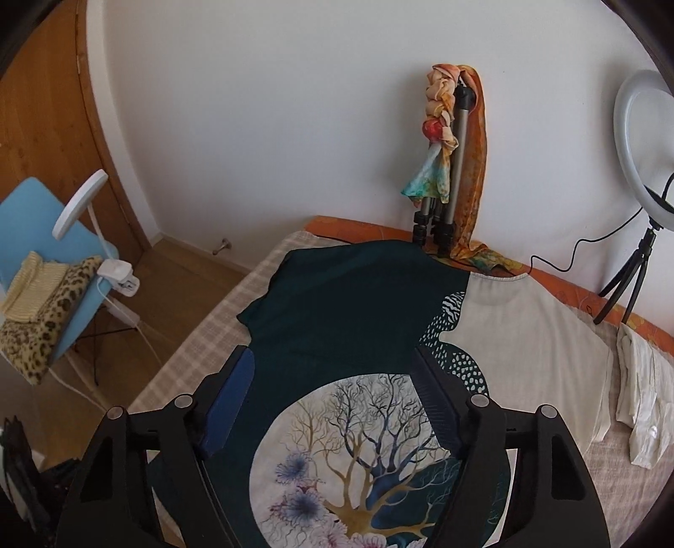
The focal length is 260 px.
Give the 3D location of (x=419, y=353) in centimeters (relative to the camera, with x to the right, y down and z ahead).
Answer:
(3.5, 3.0, 9.8)

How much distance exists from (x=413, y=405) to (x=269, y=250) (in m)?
0.688

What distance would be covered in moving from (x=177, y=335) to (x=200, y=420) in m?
0.950

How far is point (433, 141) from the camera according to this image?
0.305 m

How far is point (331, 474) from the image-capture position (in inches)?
8.37

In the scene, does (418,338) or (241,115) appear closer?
(418,338)

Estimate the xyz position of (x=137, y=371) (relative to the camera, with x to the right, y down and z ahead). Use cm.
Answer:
(-73.0, 34.4, 72.1)

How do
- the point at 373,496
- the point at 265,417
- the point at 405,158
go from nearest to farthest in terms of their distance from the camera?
the point at 373,496 → the point at 265,417 → the point at 405,158

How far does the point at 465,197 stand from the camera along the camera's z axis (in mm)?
365

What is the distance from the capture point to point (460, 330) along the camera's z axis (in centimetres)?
32.4

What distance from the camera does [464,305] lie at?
1.163 feet

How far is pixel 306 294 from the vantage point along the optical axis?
1.316 feet

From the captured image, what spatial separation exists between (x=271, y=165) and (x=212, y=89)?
0.287 metres

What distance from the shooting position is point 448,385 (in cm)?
7.9

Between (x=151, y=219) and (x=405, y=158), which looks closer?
(x=405, y=158)

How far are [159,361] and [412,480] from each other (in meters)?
0.904

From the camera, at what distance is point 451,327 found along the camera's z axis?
330 millimetres

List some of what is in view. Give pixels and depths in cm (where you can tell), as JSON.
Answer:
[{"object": "T-shirt", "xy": [346, 304], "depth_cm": 37.9}, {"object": "ring light", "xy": [640, 127]}, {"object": "blue chair", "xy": [84, 253]}]
